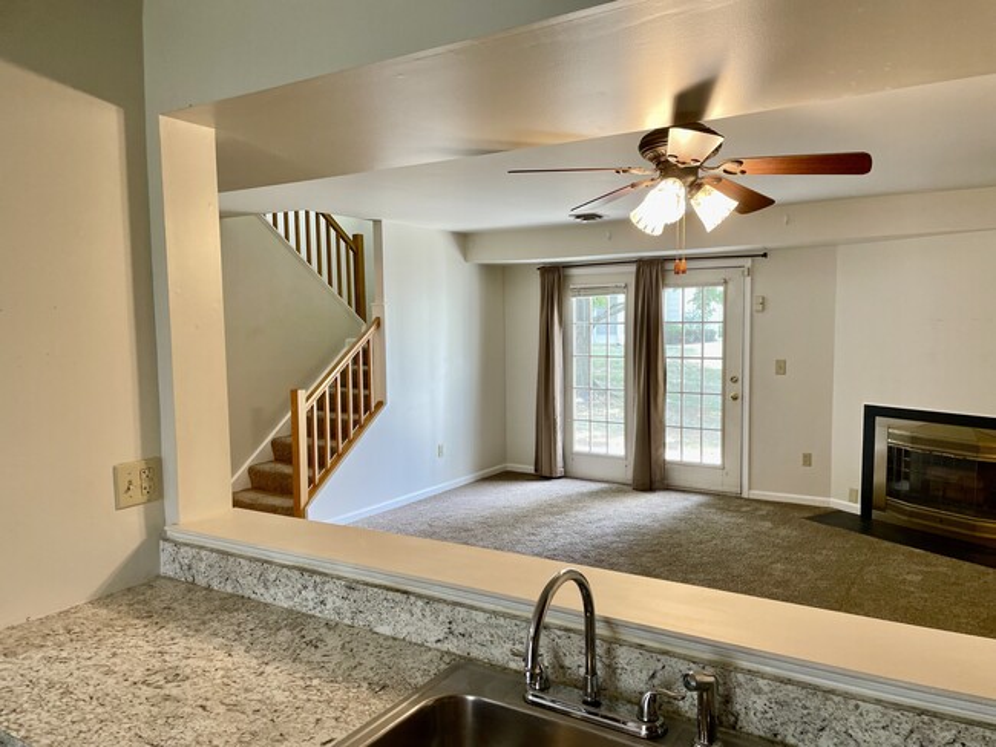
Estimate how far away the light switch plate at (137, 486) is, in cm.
169.0
